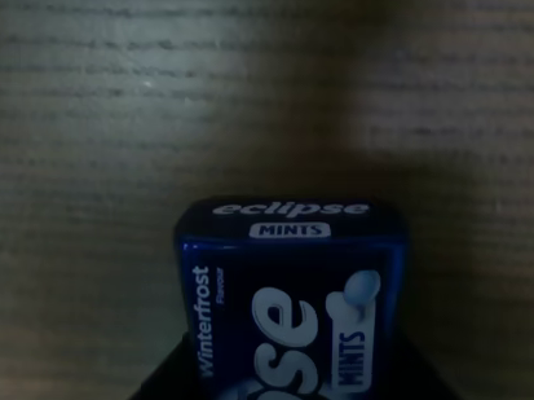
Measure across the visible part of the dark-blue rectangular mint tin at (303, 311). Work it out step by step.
Actual span ≈ 3.4 cm
Edge pixels: (186, 311), (395, 311)
Span in pixels = 395 − 186 = 209 px
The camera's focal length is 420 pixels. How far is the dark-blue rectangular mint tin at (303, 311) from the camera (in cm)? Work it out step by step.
Depth = focal length × actual span ÷ span in pixels = 420 × 3.4 ÷ 209 = 6.8 cm
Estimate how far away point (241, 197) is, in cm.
8.5
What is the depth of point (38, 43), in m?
0.081
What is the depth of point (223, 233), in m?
0.068
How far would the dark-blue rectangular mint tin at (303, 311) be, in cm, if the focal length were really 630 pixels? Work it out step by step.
Depth = focal length × actual span ÷ span in pixels = 630 × 3.4 ÷ 209 = 10.2 cm
